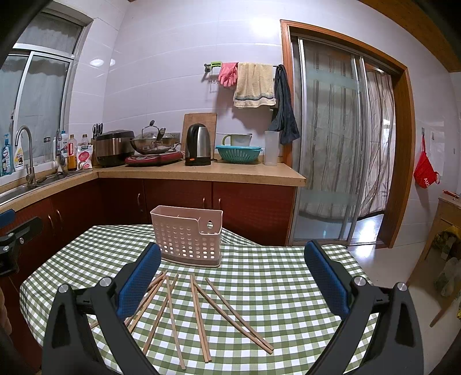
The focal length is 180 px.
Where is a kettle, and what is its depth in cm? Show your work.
Position in the image: (197, 141)
Edge pixels: (185, 144), (210, 144)
Size in pixels = 210 − 185 = 25 px
Physical size ≈ 13.3 cm
Depth = focal length × physical size ÷ size in pixels = 180 × 13.3 ÷ 25 = 95.8 cm
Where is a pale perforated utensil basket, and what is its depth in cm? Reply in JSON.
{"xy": [188, 234], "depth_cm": 42.1}
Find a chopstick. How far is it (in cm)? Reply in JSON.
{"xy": [224, 301], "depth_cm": 33.4}
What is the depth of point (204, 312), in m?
0.302
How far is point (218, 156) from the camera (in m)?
1.245
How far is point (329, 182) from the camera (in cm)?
150.7
